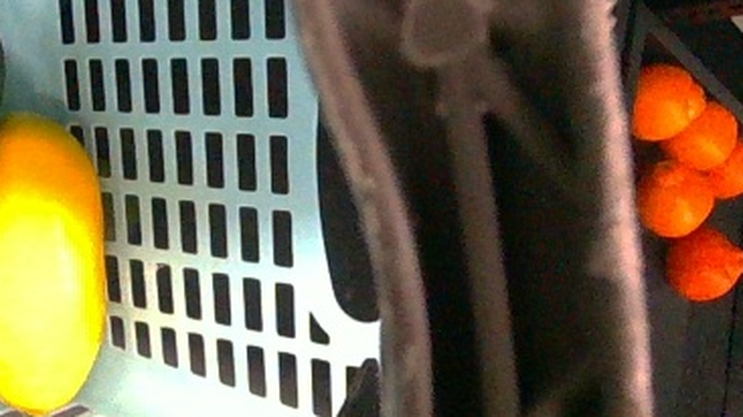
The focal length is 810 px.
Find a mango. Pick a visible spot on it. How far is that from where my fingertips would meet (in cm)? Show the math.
Where the fingertips would meet: pixel (414, 389), depth ≈ 10.2 cm
Mango: pixel (31, 268), depth ≈ 29.0 cm
Forward = object depth − fingertip depth = 29.0 − 10.2 = 18.8 cm
Right of the fingertips ≈ -12.1 cm
Down from the fingertips ≈ -0.4 cm
Total distance = √(forward² + right² + down²) = √(18.8² + (-12.1)² + (-0.4)²) = 22.4 cm
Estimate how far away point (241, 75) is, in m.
0.285
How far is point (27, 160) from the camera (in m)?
0.291
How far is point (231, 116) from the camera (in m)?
0.291
